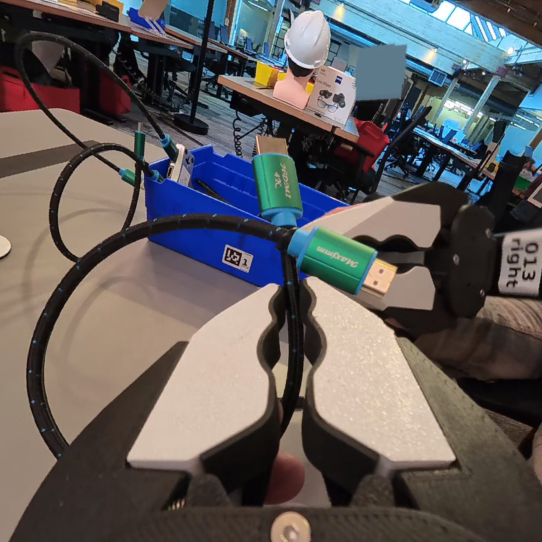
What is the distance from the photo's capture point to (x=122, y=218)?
1.683ft

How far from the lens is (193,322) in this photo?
0.374 meters

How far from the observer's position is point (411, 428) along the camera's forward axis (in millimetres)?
63

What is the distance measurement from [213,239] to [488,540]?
1.403 ft

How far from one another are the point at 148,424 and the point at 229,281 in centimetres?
39.7

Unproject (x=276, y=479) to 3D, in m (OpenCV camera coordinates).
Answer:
(0.002, 0.080, 0.116)

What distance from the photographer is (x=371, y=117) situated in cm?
280.5

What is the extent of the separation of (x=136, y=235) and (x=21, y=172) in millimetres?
523

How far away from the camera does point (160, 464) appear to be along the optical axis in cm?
6.0

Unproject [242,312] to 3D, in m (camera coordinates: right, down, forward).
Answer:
(-0.009, 0.014, 0.105)

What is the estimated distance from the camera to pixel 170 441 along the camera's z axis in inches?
2.52

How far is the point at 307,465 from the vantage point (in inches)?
10.45

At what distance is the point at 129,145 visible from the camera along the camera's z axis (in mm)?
771

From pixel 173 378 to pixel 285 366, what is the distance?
291 millimetres

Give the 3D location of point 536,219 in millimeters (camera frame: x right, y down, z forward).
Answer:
(1568, -297, 1862)

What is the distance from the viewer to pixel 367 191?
2580 mm
